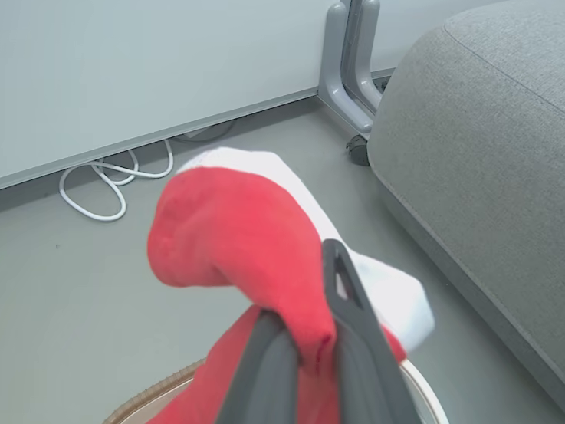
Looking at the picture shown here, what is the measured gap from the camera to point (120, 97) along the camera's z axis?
60.6 cm

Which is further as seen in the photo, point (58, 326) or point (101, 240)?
point (101, 240)

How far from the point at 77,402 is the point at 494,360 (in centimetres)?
55.8

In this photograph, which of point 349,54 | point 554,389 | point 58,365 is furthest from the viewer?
point 349,54

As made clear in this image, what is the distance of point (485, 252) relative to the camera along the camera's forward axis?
0.412m

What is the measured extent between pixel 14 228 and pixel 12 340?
20.0 cm

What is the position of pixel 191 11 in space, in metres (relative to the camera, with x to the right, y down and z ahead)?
(-0.129, -0.289, 0.564)

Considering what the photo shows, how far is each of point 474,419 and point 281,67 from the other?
2.140 feet

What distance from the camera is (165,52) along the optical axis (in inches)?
23.18

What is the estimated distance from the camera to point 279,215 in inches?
3.71

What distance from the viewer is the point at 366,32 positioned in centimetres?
73.8

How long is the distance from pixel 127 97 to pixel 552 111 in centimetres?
57.3

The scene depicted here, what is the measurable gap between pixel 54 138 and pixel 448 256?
602mm

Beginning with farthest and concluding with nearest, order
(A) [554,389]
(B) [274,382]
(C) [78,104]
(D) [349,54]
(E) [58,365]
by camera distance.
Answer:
(D) [349,54]
(C) [78,104]
(E) [58,365]
(A) [554,389]
(B) [274,382]

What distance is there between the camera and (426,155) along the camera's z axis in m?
0.453

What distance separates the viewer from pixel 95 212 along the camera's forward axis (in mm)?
663

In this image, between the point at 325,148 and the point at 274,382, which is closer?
the point at 274,382

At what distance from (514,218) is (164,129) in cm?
56.6

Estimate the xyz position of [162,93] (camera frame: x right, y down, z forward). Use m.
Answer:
(-0.190, -0.190, 0.634)

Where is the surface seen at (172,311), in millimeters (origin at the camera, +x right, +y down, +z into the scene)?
(-154, 143, 551)

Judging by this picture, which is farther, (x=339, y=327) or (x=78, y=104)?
(x=78, y=104)

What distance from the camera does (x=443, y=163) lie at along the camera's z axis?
1.422 feet

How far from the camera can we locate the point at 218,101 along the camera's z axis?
0.695 m
